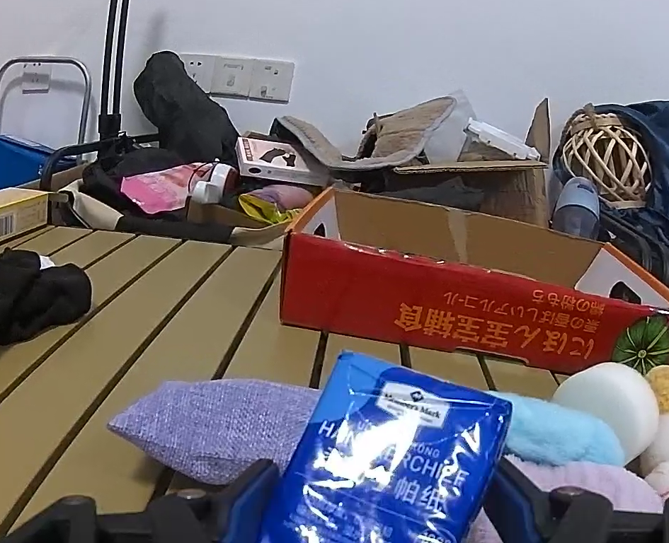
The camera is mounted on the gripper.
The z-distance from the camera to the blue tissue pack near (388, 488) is 12.3 centimetres.
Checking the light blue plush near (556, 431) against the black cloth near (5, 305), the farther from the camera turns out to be the black cloth.
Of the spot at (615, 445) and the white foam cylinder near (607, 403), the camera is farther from the white foam cylinder near (607, 403).
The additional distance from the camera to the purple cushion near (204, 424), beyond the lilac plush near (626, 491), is 3.9 centimetres.
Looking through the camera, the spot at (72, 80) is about 109.6 centimetres away.
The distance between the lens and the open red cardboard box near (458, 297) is 37.5 centimetres.
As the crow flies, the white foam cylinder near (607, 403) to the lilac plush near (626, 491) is 7.9 centimetres.
